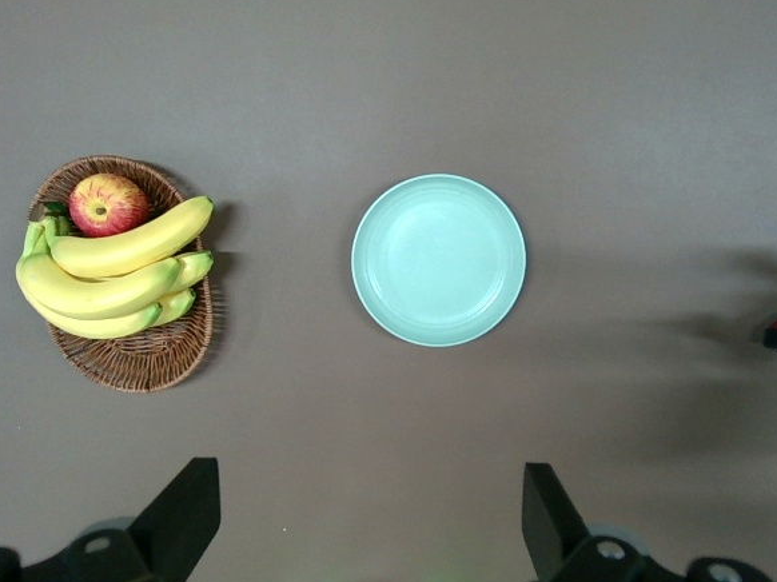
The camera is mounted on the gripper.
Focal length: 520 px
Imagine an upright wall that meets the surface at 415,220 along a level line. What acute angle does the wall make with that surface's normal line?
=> Around 1 deg.
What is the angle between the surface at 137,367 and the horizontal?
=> Around 28 deg.
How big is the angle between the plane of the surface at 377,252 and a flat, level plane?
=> Around 21 deg.
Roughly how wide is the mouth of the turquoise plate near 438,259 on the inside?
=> Around 186 millimeters.
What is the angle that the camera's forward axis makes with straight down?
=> Around 11 deg.
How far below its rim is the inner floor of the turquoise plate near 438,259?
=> Around 18 millimeters.
